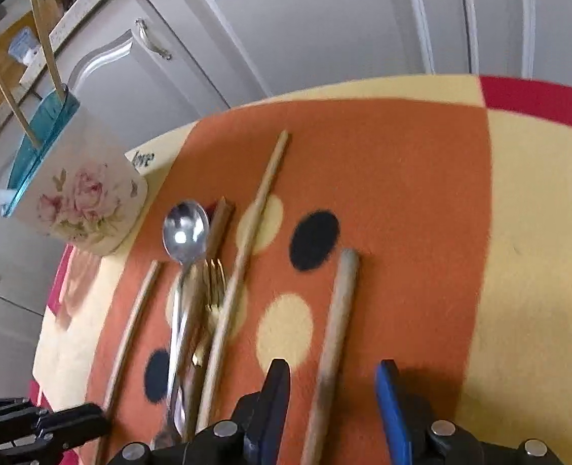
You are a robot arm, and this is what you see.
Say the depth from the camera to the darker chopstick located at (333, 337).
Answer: 13 cm
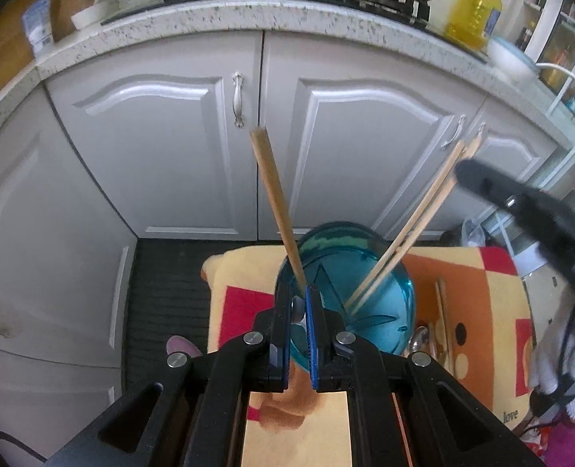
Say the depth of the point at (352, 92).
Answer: 36 cm
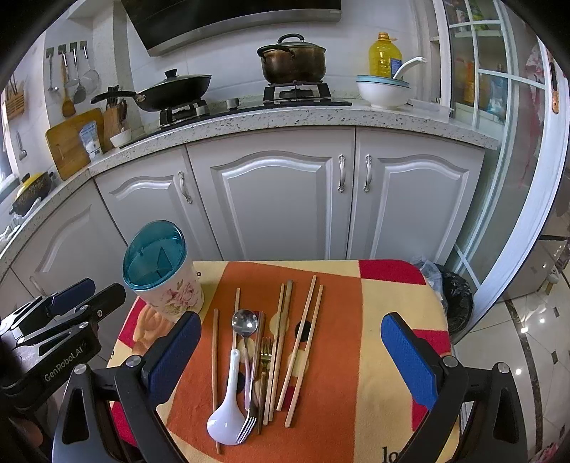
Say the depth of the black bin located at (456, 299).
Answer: 60 cm
